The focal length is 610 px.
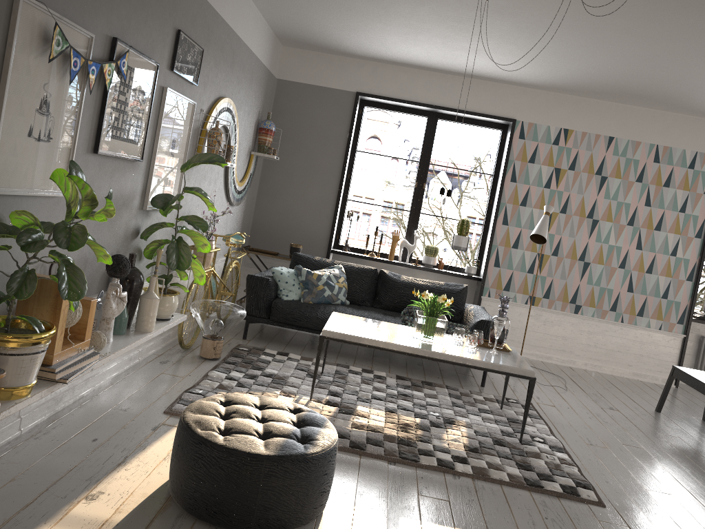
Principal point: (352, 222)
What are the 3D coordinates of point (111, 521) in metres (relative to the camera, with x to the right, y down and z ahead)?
(-0.94, 1.16, 2.36)

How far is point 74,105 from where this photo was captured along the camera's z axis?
2.88m

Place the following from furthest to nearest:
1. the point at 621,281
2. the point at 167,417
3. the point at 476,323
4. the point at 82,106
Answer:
the point at 621,281 → the point at 476,323 → the point at 167,417 → the point at 82,106

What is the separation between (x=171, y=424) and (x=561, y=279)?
4890 mm

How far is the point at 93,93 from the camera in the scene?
10.1 ft

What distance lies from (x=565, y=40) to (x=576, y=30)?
0.27 meters

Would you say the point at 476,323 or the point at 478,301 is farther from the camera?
the point at 478,301

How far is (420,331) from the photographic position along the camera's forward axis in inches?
170

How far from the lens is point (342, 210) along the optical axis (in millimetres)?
7221

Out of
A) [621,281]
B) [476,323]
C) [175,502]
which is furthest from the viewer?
[621,281]

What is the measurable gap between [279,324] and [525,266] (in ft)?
9.99

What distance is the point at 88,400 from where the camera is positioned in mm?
3476

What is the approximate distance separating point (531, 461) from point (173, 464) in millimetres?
2220

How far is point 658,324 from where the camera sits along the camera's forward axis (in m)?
6.83

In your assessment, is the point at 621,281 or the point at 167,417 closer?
the point at 167,417

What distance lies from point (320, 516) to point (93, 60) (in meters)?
2.35

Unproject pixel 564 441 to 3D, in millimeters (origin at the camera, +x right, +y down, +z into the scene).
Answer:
(1492, 1538, 4292)

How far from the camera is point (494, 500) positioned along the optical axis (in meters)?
3.16

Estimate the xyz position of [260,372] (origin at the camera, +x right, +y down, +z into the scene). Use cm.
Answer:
(-68, 111, 451)

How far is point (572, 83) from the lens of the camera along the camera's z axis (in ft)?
20.6

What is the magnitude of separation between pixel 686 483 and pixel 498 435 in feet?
3.96

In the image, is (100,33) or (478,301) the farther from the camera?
(478,301)

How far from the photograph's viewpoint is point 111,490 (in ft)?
8.48
